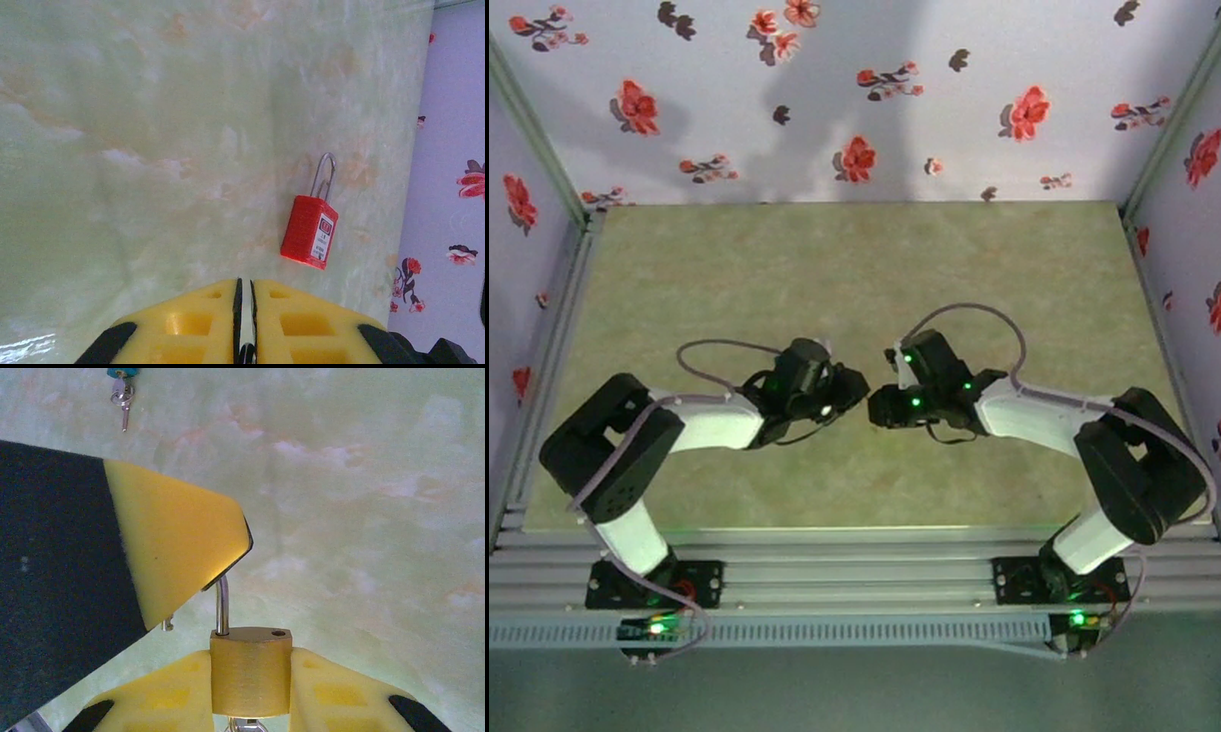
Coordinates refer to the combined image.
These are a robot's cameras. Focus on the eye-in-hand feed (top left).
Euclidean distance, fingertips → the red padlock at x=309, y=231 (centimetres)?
11.5

